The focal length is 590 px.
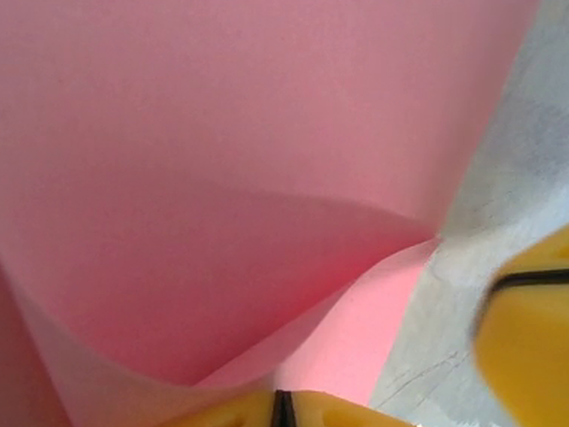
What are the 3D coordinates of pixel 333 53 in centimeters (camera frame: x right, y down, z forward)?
(0.6, -2.0, 7.3)

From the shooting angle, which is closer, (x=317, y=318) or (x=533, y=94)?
(x=317, y=318)

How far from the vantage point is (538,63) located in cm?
11.7

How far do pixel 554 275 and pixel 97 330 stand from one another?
6.7 centimetres

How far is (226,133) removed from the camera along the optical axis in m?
0.065

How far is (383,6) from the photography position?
0.076 m

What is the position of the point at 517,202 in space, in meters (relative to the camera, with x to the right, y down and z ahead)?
(0.055, -0.003, 0.139)

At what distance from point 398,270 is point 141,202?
0.061 meters

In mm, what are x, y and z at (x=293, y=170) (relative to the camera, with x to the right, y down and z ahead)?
(1, -6, 76)

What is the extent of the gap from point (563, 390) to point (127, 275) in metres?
0.060

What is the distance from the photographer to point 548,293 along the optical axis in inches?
3.35

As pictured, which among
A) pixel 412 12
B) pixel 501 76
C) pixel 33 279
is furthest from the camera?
pixel 501 76

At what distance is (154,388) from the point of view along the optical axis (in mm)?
73

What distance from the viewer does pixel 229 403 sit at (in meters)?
0.083

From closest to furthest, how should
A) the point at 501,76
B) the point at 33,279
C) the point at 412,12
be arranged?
the point at 33,279 → the point at 412,12 → the point at 501,76

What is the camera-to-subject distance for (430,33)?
0.086 m

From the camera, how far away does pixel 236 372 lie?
84 millimetres

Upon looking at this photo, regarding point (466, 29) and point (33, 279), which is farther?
point (466, 29)

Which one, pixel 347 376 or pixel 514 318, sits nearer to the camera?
pixel 514 318

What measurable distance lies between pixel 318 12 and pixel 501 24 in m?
0.048

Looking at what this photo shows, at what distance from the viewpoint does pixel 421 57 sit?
3.43 inches

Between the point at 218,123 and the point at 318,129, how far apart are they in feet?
0.057
